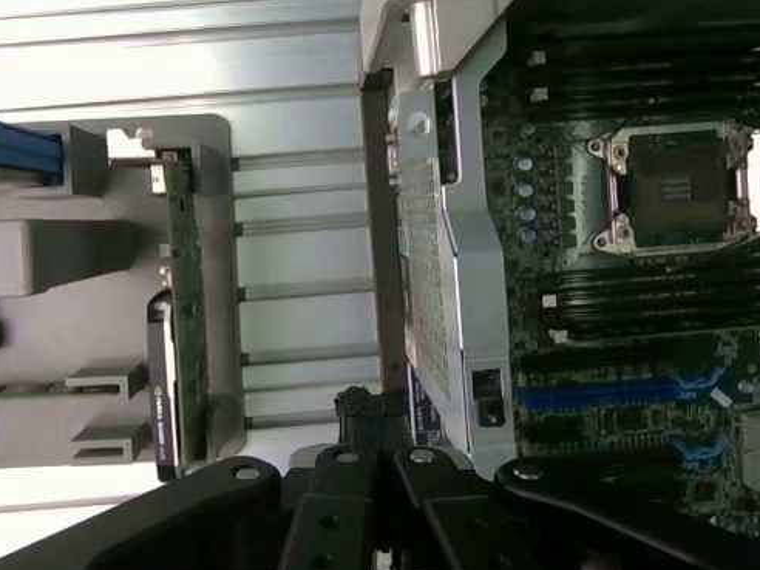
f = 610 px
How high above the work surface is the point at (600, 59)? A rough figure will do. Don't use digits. Two centimetres.
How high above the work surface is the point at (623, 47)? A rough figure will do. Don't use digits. Two centimetres.
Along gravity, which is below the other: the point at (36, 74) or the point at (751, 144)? The point at (36, 74).
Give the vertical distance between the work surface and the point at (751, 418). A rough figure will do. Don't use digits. Two centimetres.
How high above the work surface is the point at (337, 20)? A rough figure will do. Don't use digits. Zero centimetres.
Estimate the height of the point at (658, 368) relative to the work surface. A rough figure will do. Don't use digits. Two centimetres.
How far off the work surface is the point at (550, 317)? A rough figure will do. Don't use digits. Three centimetres.
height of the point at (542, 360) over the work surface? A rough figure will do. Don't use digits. Two centimetres.
